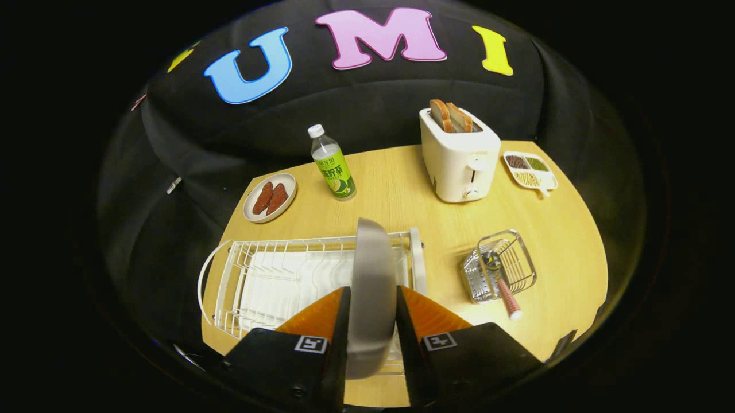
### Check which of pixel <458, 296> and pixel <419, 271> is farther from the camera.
pixel <458, 296>

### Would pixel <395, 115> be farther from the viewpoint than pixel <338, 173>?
Yep.

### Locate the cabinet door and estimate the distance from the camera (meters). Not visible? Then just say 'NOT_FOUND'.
NOT_FOUND

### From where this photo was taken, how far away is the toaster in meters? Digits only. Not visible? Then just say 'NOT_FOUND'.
0.272

